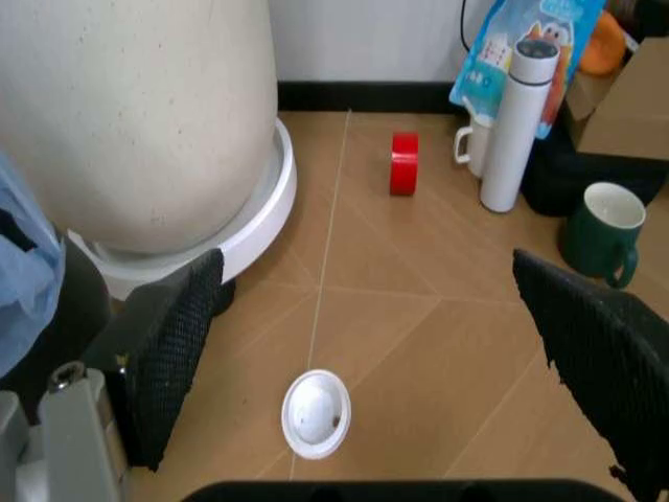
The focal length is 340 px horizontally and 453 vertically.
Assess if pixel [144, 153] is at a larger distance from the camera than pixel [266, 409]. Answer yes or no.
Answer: No
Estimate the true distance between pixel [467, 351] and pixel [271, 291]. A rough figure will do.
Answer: 32cm
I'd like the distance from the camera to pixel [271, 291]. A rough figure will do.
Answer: 58cm
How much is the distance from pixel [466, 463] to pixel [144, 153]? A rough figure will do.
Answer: 47cm
